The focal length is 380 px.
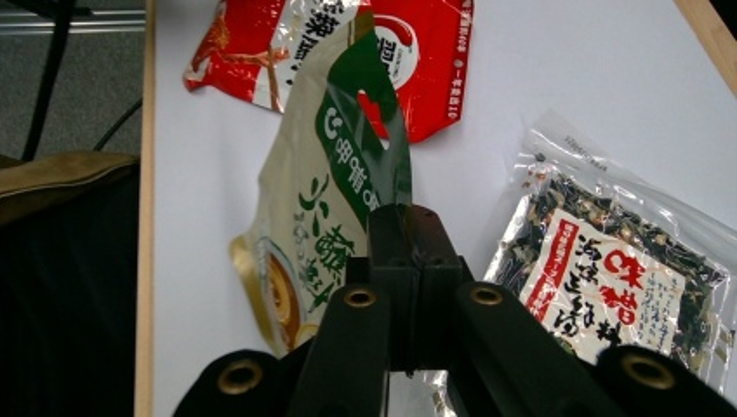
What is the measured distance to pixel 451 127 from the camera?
0.303 m

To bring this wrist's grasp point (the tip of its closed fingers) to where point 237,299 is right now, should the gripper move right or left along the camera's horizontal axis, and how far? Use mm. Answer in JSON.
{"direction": "left", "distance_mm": 92}

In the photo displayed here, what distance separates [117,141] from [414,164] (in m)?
1.001

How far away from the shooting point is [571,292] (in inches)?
9.59

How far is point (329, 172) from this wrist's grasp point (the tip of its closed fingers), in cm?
3.8

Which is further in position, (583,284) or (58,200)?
(58,200)

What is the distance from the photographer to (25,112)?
3.247ft

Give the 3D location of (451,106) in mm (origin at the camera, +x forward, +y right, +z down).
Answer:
(293, 65, -79)

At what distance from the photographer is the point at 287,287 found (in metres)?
0.180

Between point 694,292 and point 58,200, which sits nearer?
point 694,292

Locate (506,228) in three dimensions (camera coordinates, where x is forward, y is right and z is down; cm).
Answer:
(26.4, 9.7, 1.4)

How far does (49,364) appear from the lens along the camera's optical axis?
0.970 feet

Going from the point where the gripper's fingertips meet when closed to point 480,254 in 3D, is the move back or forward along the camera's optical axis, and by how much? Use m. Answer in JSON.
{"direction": "forward", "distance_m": 0.154}

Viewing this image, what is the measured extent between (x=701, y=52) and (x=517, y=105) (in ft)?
0.702

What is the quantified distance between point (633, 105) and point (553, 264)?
0.627 feet

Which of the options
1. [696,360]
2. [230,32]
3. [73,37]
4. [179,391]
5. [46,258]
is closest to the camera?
[179,391]

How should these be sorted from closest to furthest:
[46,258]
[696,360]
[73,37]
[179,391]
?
[179,391], [696,360], [46,258], [73,37]

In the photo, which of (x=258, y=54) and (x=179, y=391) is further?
(x=258, y=54)

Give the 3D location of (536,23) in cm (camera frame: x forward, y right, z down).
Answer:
(35.8, 16.0, -17.7)

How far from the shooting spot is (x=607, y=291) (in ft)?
0.812

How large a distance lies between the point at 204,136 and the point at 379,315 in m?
0.255

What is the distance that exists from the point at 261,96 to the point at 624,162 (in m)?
0.297

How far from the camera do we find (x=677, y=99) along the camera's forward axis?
34.0 centimetres

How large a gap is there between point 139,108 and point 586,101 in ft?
3.589

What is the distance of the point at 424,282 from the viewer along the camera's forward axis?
77mm

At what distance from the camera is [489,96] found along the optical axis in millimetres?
319

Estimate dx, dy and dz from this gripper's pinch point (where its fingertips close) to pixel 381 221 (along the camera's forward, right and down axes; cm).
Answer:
(-1.7, -0.5, -0.3)
